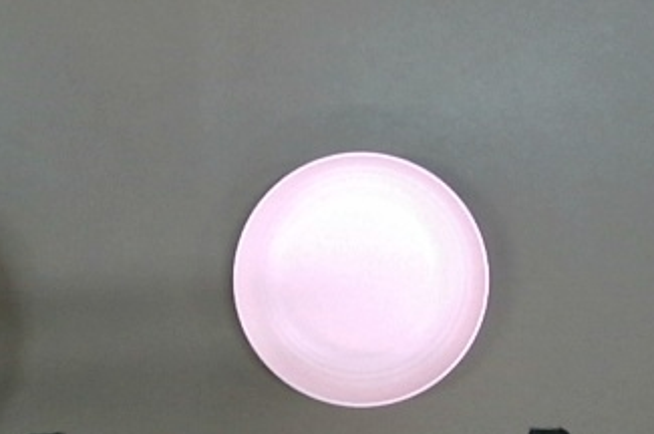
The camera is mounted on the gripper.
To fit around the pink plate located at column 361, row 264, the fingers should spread 196 mm.
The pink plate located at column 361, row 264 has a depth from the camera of 619 mm.
